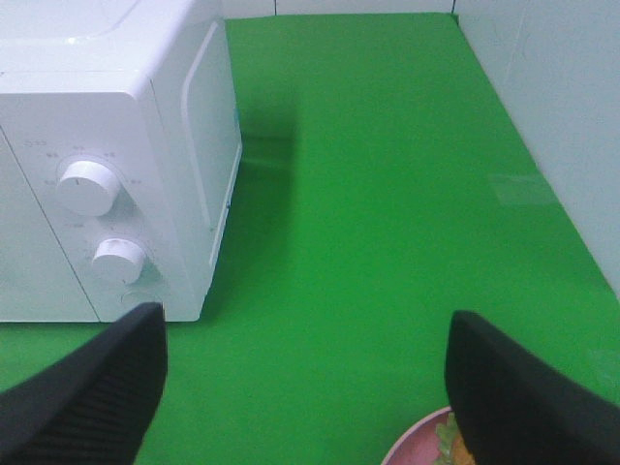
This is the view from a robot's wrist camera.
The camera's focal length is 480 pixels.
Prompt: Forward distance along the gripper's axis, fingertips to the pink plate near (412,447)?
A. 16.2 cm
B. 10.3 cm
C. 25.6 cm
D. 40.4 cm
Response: A.

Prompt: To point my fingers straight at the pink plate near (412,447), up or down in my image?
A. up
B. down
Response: B.

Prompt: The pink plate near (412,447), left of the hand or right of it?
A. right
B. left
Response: A.

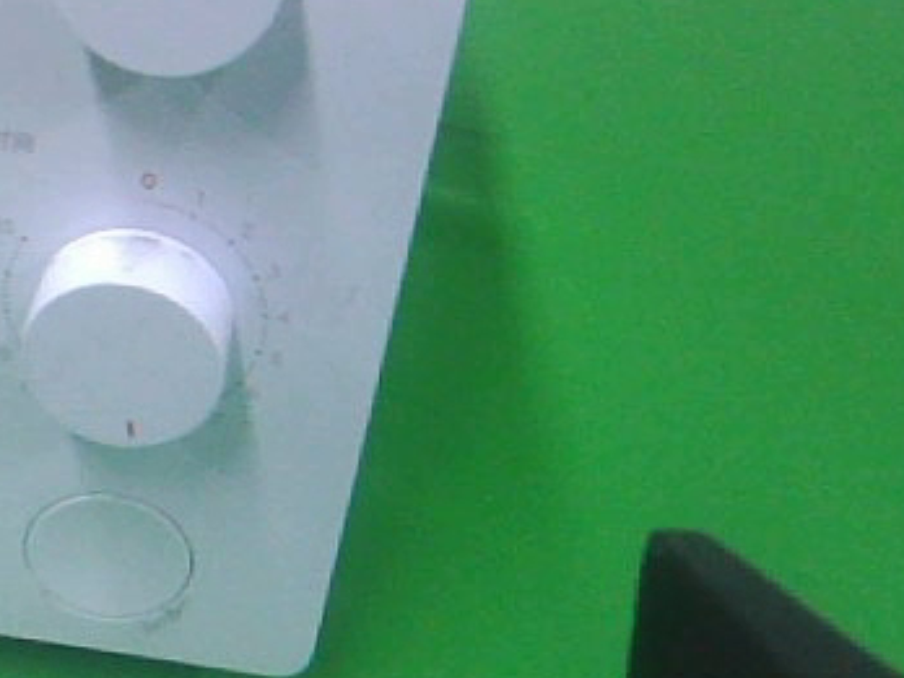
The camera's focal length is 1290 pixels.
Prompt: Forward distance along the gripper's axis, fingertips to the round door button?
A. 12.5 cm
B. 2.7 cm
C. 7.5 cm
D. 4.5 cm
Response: A.

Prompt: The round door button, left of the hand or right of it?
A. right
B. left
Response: B.

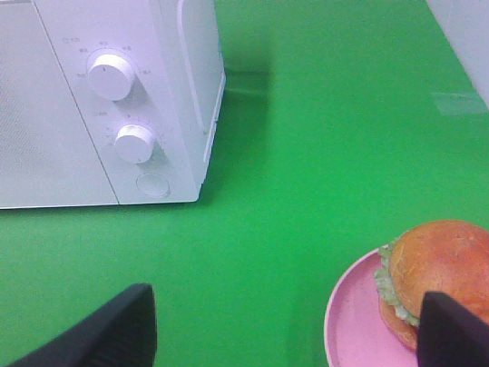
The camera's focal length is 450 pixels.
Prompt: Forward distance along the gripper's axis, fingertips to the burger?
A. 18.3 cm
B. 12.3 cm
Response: A.

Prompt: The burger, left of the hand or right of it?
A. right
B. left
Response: A.

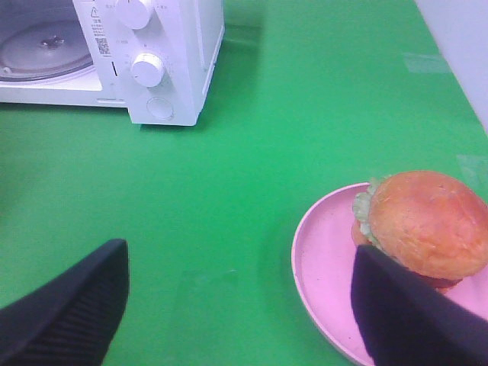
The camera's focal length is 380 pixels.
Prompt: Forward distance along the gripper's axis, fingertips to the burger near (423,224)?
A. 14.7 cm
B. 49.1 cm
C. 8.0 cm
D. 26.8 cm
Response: A.

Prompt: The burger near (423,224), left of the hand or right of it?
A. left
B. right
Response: B.

